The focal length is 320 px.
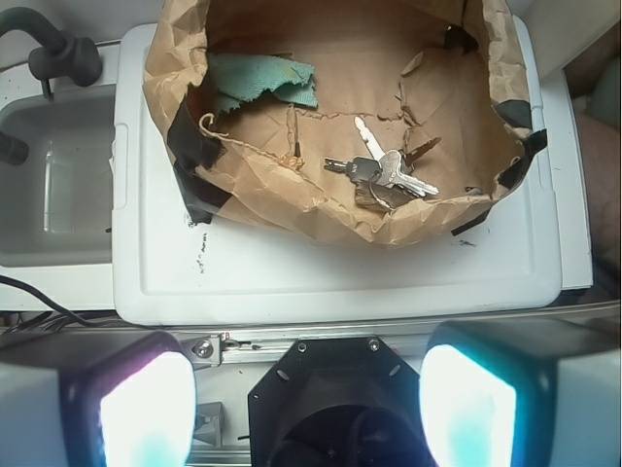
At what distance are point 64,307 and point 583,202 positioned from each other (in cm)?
51.4

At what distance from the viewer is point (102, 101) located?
33.4 centimetres

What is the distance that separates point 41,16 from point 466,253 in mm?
445

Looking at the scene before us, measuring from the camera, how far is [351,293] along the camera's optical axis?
0.287 m

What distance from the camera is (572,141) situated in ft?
0.959

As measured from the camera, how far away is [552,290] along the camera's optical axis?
0.281 meters

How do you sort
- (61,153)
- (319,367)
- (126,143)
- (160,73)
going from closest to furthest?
(160,73)
(319,367)
(126,143)
(61,153)

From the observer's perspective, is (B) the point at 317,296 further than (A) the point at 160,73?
Yes

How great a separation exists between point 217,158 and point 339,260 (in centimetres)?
15.4

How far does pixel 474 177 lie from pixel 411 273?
4.09 inches

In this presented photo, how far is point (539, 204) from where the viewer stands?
0.288 m

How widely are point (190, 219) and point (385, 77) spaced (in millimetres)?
228

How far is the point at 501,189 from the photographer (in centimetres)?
16.9

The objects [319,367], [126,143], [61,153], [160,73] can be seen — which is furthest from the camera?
[61,153]

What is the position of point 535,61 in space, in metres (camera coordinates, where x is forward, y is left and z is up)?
(0.294, -0.239, 0.176)

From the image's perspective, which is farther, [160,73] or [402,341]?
[402,341]

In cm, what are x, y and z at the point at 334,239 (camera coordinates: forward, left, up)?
(18.4, -2.2, -0.1)

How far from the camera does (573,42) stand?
235 mm

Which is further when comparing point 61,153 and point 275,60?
point 61,153

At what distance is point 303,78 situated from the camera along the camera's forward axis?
0.283 metres

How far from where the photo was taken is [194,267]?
0.293 meters

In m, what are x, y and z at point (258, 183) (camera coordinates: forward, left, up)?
(0.175, 0.020, 0.030)

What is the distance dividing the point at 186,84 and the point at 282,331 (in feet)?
0.683
